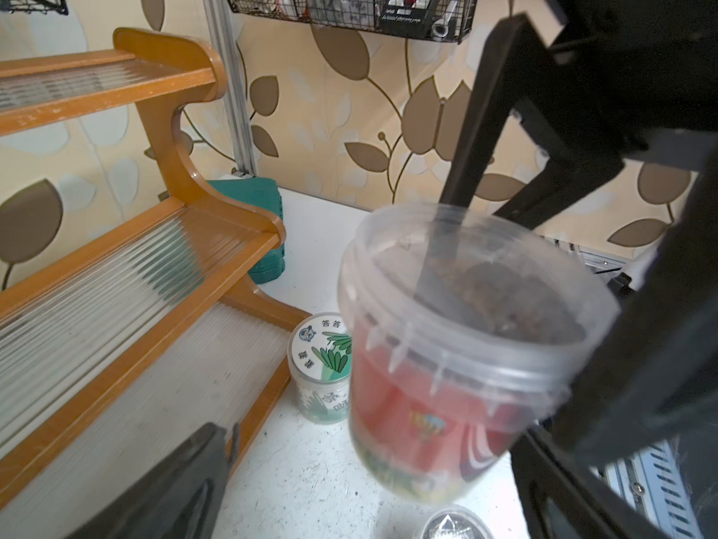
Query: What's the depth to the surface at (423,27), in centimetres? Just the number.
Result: 39.4
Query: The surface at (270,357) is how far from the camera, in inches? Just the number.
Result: 15.6
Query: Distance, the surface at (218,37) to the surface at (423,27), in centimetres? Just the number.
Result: 46.3
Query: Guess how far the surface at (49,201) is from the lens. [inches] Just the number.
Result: 18.2
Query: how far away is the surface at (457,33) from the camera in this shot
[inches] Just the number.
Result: 15.7
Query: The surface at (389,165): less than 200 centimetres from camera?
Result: yes
